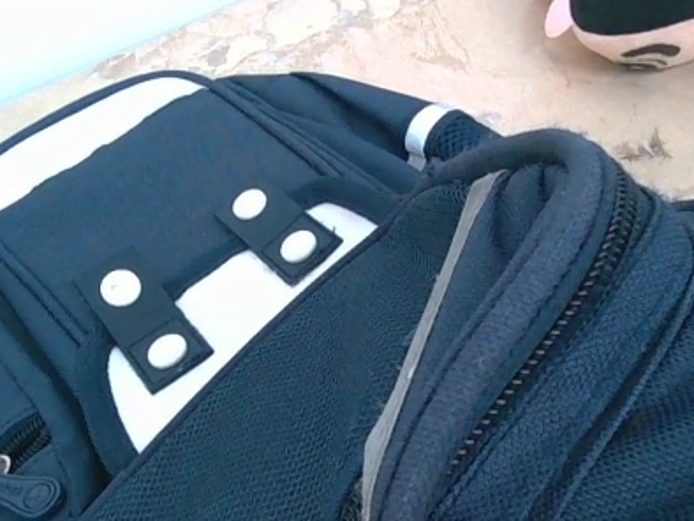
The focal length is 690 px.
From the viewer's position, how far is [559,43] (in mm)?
443

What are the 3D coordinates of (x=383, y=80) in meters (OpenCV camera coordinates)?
(0.022, -0.108, 0.427)

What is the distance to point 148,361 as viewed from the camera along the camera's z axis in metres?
0.227

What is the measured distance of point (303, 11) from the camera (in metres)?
0.477

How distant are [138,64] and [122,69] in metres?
0.010

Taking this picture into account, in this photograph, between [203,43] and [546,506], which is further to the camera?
[203,43]

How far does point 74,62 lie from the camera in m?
0.458

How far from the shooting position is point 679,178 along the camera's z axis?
0.365 meters

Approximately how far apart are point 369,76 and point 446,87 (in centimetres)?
4.7

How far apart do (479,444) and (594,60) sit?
0.394 metres

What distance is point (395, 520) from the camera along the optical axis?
7.4 cm

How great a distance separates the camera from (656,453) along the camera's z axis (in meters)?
0.098

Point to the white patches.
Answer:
(198, 312)

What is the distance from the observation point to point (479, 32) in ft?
1.487

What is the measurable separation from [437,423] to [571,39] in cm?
41.8

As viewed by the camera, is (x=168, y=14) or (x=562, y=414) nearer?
(x=562, y=414)

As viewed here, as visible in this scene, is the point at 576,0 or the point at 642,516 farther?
the point at 576,0

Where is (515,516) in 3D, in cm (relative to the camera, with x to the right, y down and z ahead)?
(2.3, 3.5, 9.2)
